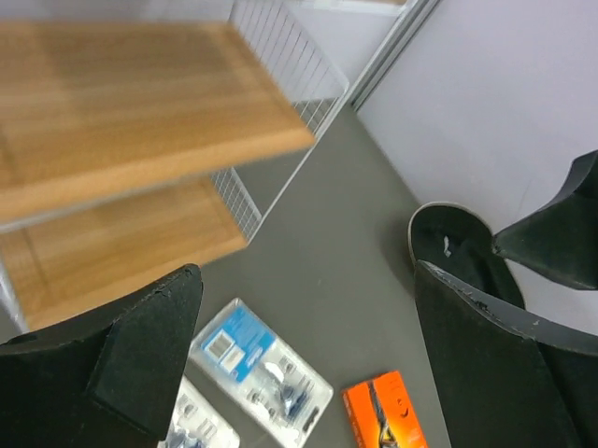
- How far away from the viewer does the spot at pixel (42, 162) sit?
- ~257 millimetres
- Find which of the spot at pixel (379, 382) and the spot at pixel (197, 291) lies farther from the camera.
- the spot at pixel (379, 382)
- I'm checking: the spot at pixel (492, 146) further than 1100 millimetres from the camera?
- no
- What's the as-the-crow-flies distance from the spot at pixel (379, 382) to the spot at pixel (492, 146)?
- ~498 millimetres
